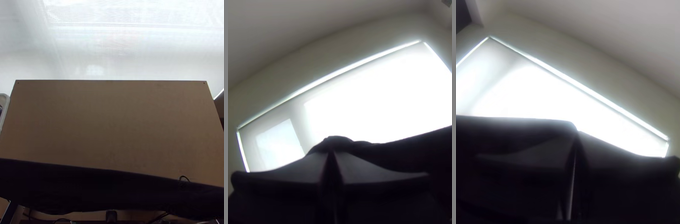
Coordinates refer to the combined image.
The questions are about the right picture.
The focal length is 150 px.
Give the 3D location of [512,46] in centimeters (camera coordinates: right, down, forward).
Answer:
(-49.6, -55.8, 115.0)

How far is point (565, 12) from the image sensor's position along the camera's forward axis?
0.987 m

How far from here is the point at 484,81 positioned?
102.4 cm

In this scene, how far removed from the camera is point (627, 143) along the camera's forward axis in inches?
35.60

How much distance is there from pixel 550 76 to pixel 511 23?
0.812 meters

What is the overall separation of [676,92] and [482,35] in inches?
74.40

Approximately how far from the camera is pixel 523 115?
0.945 m

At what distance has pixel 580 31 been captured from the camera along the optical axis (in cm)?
107.6

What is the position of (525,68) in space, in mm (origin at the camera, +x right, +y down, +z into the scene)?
(-330, -326, 1077)

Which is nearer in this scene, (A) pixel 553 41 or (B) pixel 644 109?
(B) pixel 644 109

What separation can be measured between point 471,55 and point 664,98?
5.654ft

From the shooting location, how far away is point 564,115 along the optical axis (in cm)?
96.0

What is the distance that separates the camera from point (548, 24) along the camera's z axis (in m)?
1.206

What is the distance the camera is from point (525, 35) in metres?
1.190

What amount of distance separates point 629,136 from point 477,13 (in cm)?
186.3

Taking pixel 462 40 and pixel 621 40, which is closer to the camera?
pixel 621 40
